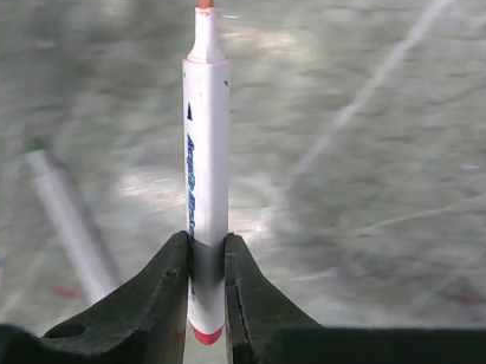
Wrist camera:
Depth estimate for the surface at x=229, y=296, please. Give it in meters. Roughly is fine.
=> around 0.09 m
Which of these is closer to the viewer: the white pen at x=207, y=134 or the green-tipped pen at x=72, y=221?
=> the white pen
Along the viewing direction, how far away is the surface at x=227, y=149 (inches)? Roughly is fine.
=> around 5 in
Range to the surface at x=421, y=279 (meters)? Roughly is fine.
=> around 0.19 m
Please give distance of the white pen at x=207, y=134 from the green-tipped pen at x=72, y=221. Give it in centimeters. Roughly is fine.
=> around 13 cm
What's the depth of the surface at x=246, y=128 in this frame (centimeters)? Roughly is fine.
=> around 21 cm
